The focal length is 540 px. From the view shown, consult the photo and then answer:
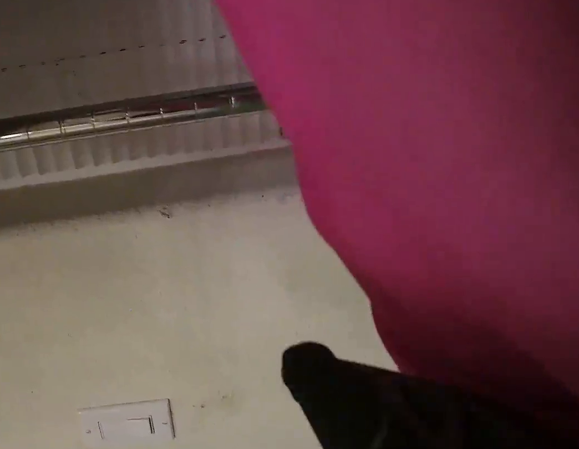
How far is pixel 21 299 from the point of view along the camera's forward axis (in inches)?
20.65

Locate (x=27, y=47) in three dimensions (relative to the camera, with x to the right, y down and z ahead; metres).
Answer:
(-0.259, -0.186, 0.506)

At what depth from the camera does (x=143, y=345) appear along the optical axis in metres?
0.592

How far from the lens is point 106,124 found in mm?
380

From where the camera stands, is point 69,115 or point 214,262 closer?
point 69,115

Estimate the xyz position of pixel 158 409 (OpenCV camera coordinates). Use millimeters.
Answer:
(-146, 225, 637)

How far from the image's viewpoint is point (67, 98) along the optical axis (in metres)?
0.546

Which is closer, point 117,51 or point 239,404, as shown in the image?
point 117,51

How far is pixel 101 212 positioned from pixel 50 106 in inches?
5.65

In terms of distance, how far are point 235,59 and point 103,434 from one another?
478 mm

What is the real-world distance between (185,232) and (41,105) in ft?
0.698

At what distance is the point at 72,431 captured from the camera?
0.629m

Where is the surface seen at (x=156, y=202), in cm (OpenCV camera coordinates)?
(-12.2, -2.1, 52.0)

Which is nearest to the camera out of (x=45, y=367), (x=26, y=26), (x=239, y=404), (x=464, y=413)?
(x=464, y=413)

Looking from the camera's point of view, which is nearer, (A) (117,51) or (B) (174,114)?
(B) (174,114)

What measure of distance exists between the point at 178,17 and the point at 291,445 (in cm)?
55.6

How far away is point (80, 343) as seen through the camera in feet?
1.866

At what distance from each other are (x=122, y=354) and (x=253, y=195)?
0.237 m

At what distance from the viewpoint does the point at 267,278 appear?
0.593m

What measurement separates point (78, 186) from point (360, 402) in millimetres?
469

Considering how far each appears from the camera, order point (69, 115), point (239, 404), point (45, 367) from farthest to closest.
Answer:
1. point (239, 404)
2. point (45, 367)
3. point (69, 115)

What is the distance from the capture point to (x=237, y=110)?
1.333 ft

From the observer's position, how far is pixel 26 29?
496mm
